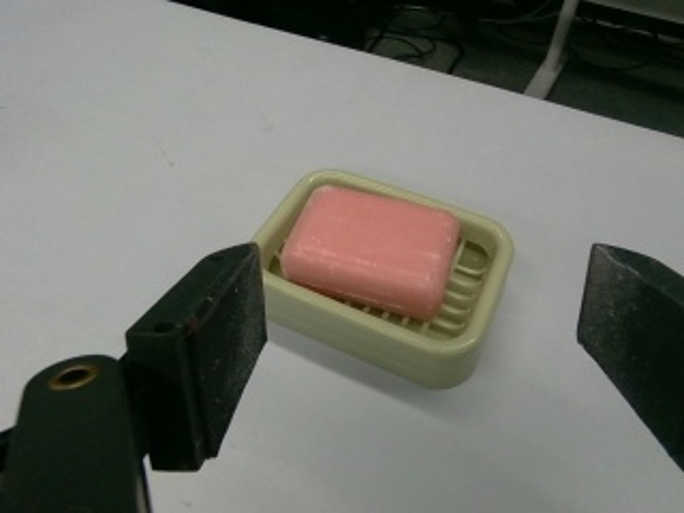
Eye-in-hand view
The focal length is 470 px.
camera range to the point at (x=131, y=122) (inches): 14
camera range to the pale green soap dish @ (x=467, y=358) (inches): 8
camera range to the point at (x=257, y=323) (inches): 4
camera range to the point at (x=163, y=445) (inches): 3
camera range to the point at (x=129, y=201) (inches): 12
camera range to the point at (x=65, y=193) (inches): 12
